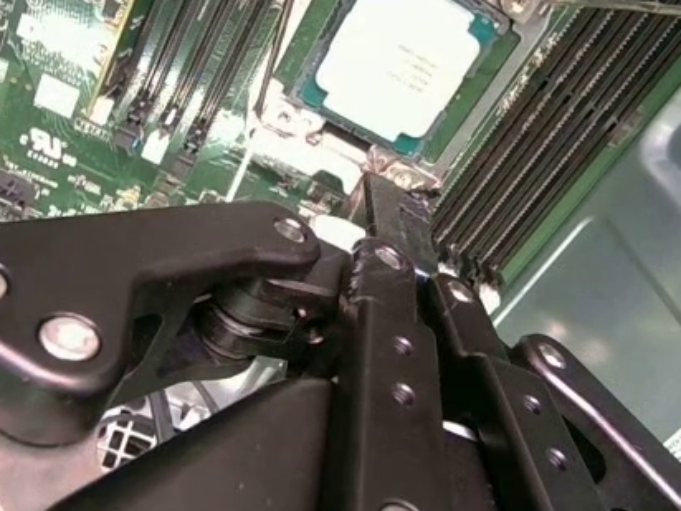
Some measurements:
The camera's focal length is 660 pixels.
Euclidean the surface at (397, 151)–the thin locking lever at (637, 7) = 3.6 inches
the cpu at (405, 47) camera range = 8.2 inches
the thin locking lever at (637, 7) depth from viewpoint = 6.4 inches
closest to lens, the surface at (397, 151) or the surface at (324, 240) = the surface at (324, 240)
